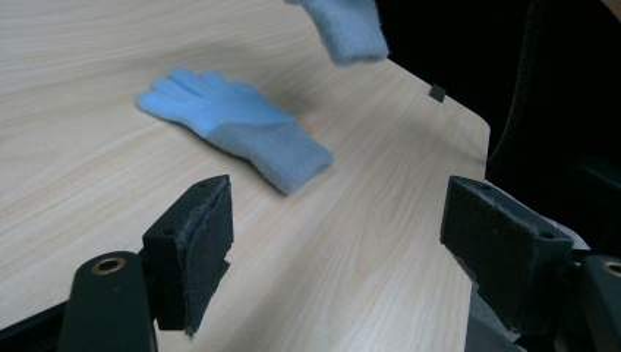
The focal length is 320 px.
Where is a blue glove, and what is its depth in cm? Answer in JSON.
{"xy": [223, 109], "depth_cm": 22.3}
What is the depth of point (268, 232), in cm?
18.0
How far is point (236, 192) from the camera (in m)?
0.19
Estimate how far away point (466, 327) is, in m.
0.18
